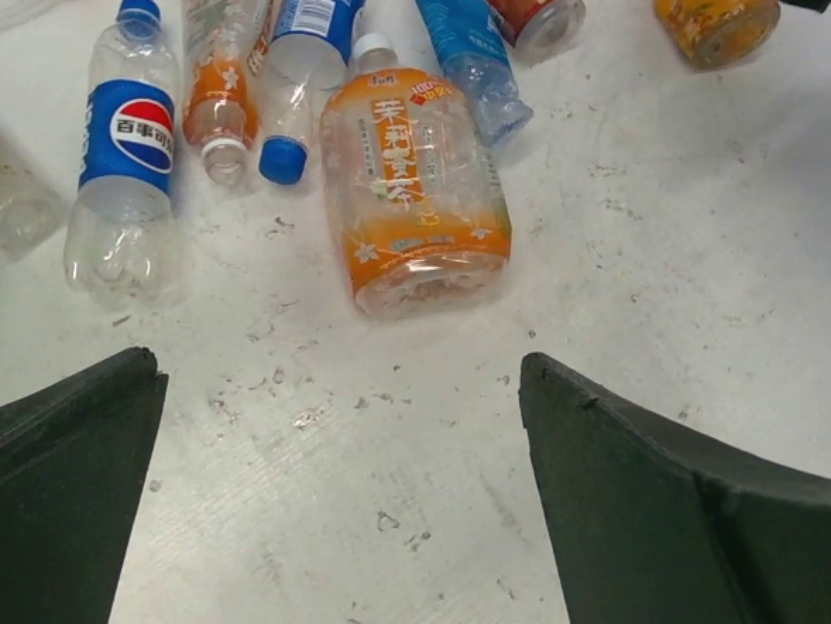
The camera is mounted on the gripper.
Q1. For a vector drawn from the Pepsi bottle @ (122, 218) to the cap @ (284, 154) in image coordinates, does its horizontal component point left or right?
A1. right

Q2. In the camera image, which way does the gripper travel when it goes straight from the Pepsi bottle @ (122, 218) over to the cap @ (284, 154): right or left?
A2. right

